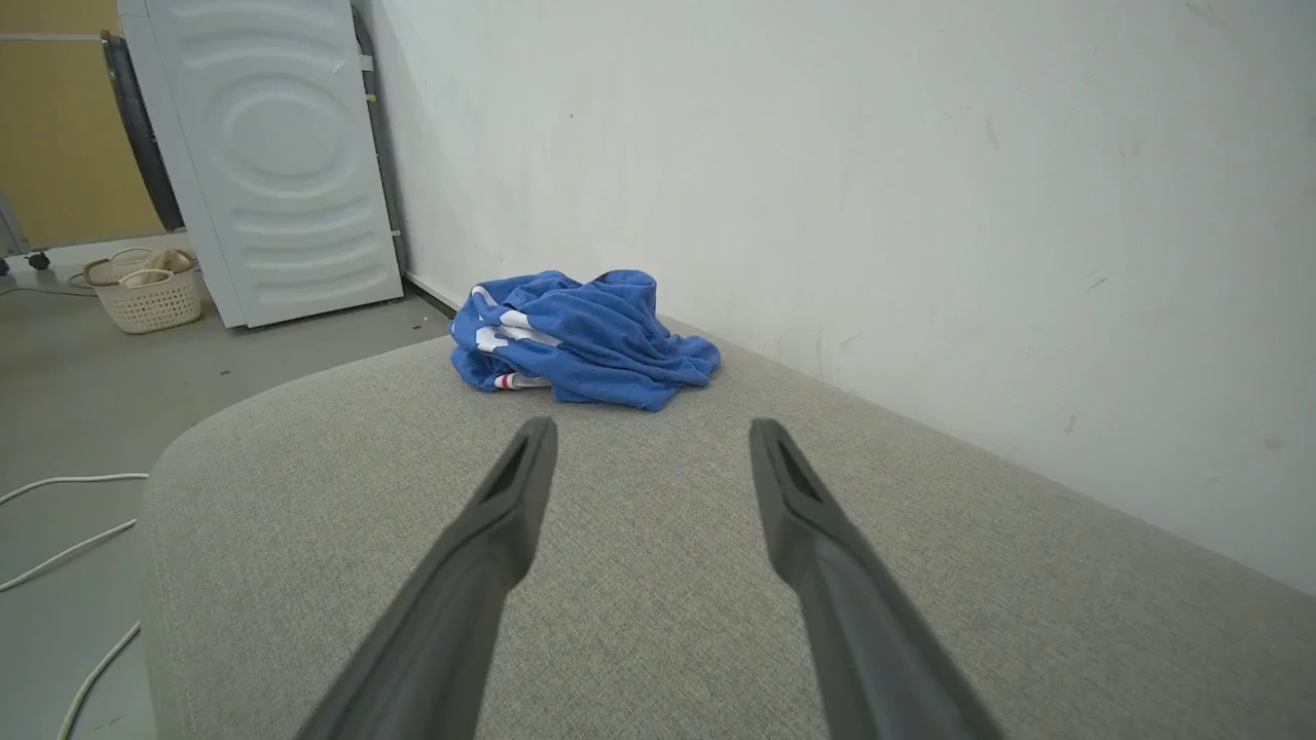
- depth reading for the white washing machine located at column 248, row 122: 1201mm.
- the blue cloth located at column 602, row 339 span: 237mm.
